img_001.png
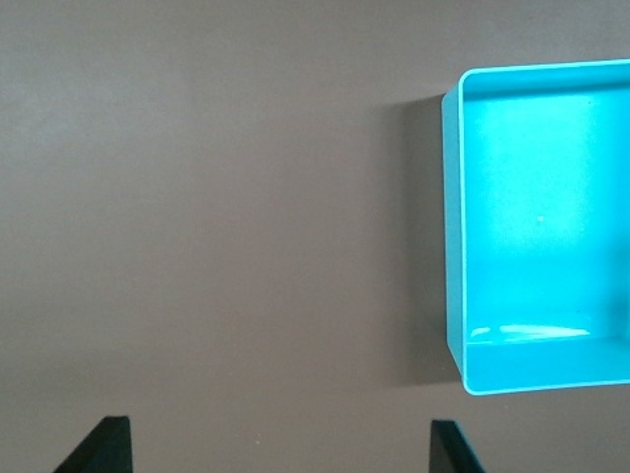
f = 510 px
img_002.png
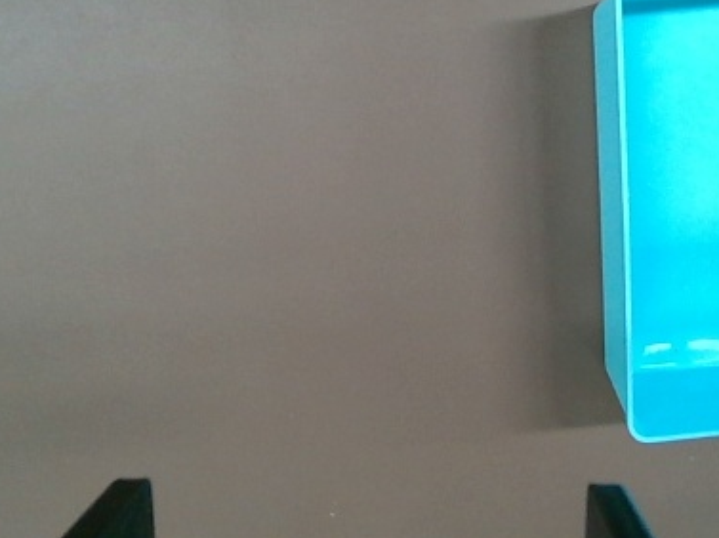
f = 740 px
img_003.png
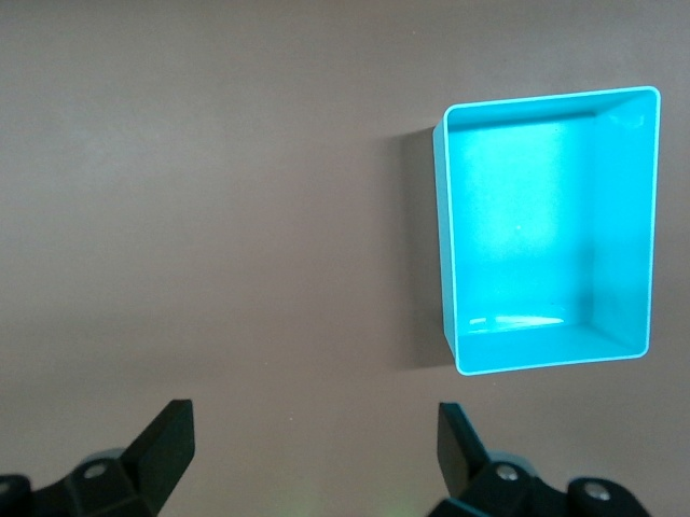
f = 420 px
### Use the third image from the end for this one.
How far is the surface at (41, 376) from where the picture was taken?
about 62.1 centimetres

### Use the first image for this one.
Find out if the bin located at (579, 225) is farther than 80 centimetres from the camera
no

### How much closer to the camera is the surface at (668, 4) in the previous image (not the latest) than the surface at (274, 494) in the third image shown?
12.9 centimetres

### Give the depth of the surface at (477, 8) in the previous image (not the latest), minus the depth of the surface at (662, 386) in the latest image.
-8.7 centimetres

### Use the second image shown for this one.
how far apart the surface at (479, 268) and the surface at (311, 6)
about 24.3 centimetres

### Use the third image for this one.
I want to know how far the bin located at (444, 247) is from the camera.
about 54.5 centimetres

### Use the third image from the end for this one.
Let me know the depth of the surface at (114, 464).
about 13.7 centimetres

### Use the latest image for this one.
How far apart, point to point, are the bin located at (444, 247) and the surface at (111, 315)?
about 48.3 centimetres

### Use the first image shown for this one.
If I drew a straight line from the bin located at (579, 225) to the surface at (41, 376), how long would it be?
about 67.2 centimetres

